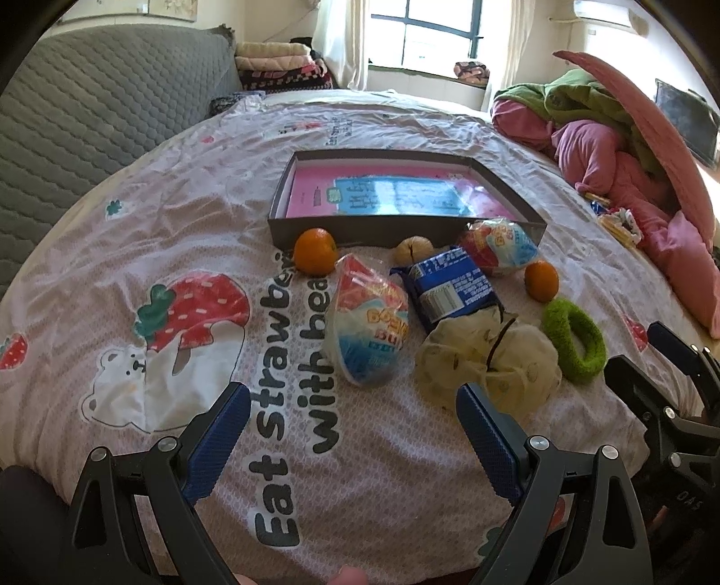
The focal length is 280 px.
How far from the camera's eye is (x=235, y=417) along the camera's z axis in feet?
0.314

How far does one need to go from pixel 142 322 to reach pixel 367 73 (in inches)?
117.39

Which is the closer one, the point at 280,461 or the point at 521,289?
the point at 280,461

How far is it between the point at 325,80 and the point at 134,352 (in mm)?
2088

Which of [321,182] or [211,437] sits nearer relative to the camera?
[211,437]

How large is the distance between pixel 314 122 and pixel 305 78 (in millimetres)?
1318

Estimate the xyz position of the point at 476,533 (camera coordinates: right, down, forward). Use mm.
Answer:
(66, 123, 104)

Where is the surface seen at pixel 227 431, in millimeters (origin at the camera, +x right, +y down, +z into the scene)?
(-47, 44, 86)

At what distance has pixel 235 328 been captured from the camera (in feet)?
0.607

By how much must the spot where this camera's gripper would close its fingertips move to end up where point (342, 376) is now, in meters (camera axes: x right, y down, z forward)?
(-0.008, 0.007, 0.039)

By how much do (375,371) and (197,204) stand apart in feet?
1.033

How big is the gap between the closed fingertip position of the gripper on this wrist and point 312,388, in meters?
0.044

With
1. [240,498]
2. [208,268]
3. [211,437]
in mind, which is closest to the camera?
[211,437]

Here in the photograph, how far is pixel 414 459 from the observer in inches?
5.23

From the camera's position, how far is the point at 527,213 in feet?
0.952

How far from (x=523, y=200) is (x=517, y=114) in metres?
0.800

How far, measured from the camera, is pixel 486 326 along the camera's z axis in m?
0.146

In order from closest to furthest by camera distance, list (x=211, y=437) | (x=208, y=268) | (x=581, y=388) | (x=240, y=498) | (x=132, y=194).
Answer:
(x=211, y=437), (x=240, y=498), (x=581, y=388), (x=208, y=268), (x=132, y=194)

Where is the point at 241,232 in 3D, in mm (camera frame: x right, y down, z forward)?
(-124, -83, 277)

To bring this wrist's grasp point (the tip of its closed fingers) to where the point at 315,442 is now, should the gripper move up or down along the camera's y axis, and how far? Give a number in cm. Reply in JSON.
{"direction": "down", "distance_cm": 3.8}

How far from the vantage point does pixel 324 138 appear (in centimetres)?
50.8

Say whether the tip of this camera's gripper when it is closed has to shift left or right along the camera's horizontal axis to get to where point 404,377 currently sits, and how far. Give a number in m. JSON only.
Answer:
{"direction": "right", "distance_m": 0.031}

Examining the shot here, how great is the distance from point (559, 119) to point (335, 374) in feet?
3.497

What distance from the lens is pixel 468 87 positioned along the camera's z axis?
2082 mm

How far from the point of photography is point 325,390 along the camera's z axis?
163 mm

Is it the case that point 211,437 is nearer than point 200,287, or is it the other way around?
point 211,437

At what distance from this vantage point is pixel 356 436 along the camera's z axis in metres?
0.142
